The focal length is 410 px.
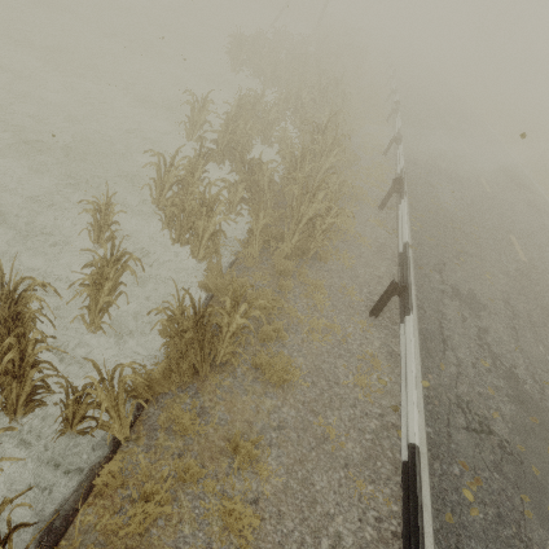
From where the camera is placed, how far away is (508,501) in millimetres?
6320

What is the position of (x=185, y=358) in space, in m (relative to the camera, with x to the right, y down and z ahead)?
(-1.23, 1.10, 5.75)

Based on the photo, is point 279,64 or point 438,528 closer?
point 438,528

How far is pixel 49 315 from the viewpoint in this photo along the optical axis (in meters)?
6.34

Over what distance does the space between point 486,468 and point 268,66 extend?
17.7 meters

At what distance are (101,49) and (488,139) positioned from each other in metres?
22.3

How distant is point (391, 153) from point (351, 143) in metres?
2.58

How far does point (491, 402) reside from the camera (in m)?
7.69

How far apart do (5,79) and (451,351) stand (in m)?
13.8

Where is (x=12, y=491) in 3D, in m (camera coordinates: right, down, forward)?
(-2.88, 2.34, 4.65)

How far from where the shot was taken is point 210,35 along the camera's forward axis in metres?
24.4

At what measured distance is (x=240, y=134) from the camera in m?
11.8

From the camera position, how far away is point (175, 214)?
8254 mm

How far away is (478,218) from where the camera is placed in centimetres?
1415

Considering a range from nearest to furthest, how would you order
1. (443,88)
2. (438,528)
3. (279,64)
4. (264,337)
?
(438,528) < (264,337) < (279,64) < (443,88)

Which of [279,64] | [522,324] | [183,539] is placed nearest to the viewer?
[183,539]

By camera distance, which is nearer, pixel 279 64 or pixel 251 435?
pixel 251 435

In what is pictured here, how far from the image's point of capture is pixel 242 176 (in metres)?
9.13

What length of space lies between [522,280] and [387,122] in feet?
38.2

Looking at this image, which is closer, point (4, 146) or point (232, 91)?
point (4, 146)

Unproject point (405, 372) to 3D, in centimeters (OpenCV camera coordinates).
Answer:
(189, 138, 648)

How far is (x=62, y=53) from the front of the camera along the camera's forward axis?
1422cm
